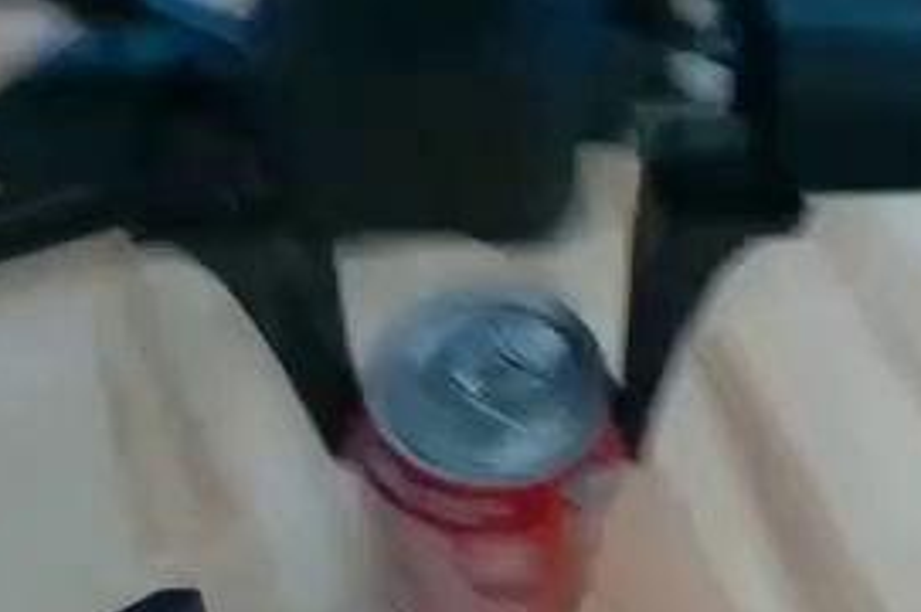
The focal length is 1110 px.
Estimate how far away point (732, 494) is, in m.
0.373
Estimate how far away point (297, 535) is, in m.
0.373
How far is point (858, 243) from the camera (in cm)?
42.2
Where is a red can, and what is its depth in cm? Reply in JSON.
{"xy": [487, 504], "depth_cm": 24.5}
